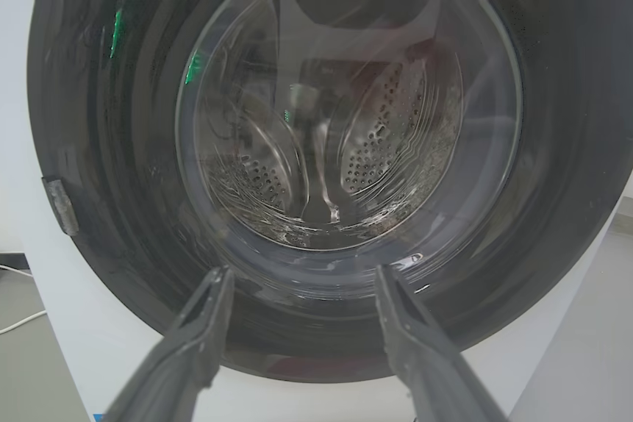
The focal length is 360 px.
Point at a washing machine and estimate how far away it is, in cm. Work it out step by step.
Pixel: (492, 127)
Edges: (20, 229), (603, 229)
Size in pixels = 603 − 20 = 583 px
Real size ≈ 54.5 cm
Depth = focal length × real size ÷ size in pixels = 360 × 54.5 ÷ 583 = 33.7 cm
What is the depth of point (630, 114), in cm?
28.4
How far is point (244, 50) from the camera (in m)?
0.298
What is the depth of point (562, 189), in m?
0.326
